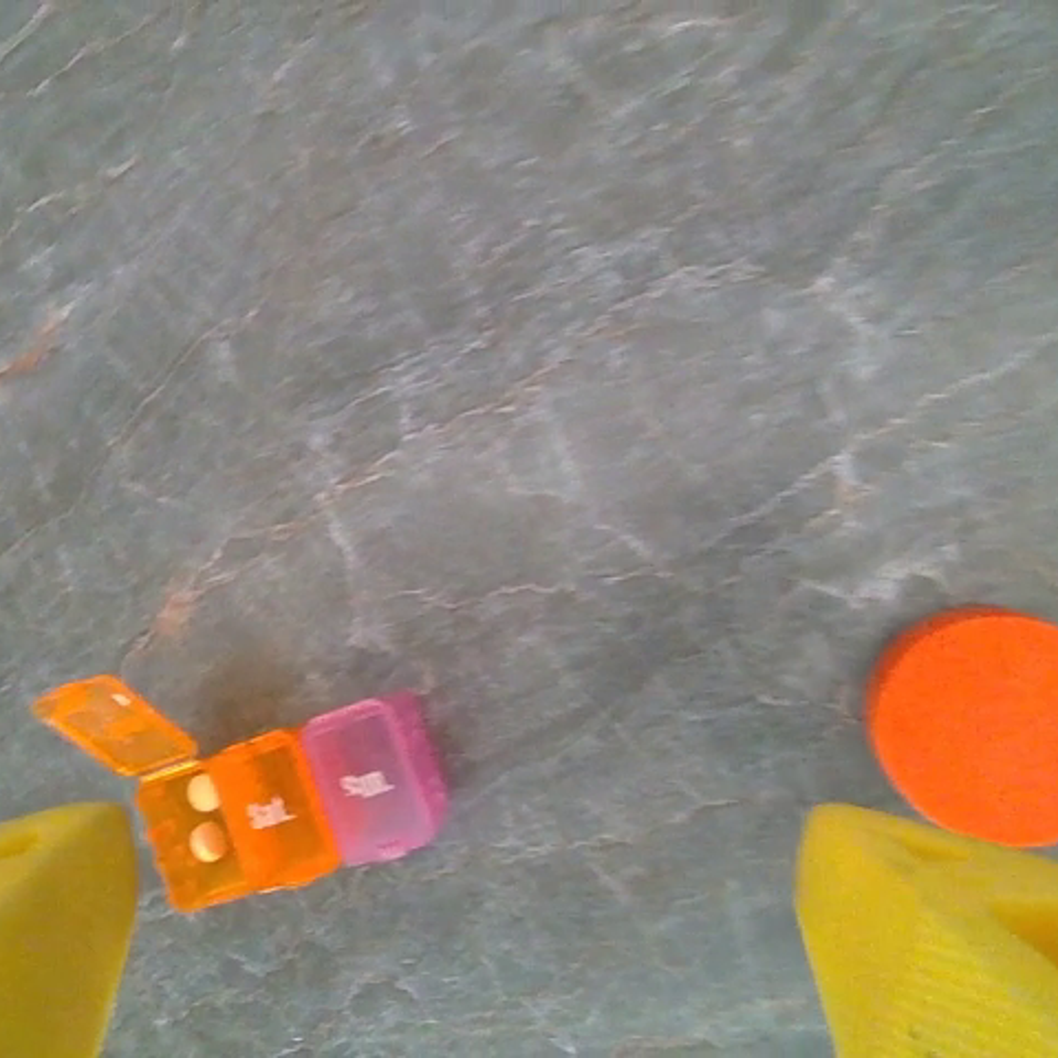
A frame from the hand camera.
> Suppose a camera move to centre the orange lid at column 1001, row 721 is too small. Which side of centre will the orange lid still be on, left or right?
right
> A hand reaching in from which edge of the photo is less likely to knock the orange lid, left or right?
left
